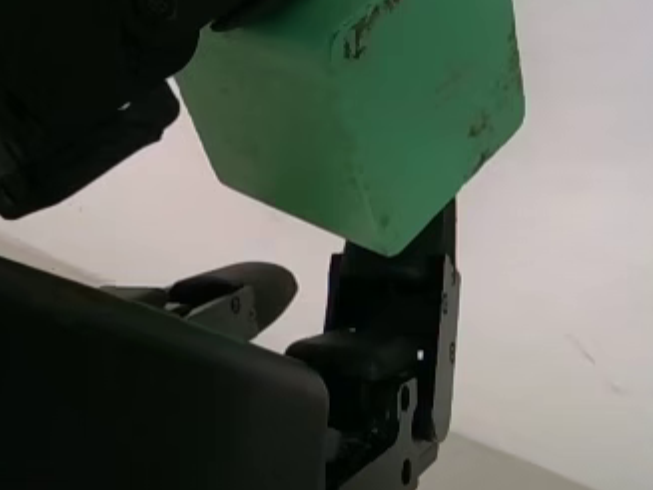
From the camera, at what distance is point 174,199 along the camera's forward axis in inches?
21.53

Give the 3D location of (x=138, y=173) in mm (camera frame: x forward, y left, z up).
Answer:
(530, 129, 50)

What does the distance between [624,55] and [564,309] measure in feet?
0.76

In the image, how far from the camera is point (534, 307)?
0.55 m

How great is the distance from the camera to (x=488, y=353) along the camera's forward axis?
62.3cm

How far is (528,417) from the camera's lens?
2.313 ft

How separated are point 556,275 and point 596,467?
32.0 centimetres

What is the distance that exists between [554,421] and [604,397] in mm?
71

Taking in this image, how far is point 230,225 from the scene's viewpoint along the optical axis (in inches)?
21.92

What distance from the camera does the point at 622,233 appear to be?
0.46 meters

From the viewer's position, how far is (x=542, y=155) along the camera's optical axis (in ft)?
1.39

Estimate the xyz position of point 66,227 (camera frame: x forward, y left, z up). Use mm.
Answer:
(625, 211, 15)

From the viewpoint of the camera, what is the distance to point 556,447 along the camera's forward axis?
0.74 metres

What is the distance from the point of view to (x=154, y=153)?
507mm

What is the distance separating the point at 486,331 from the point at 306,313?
140mm

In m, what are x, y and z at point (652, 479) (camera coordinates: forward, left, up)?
(0.748, -0.290, -0.208)

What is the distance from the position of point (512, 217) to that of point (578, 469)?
1.288 feet
